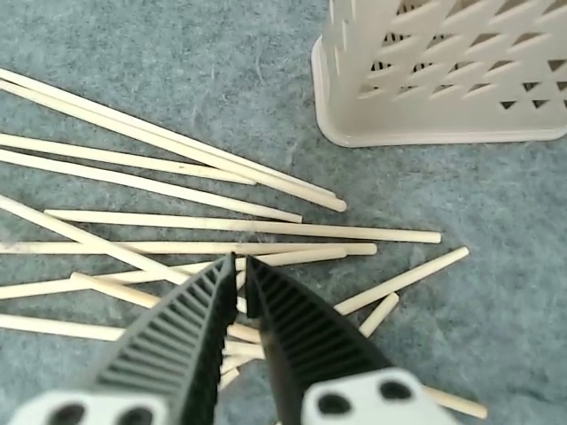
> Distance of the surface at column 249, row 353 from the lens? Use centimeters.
18.3 centimeters
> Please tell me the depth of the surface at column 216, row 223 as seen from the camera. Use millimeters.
199 millimeters
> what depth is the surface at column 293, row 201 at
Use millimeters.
206 millimeters
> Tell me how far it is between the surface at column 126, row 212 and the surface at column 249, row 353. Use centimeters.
9.2 centimeters
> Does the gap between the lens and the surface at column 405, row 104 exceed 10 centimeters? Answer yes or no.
yes
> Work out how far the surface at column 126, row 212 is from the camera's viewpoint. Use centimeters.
20.1 centimeters
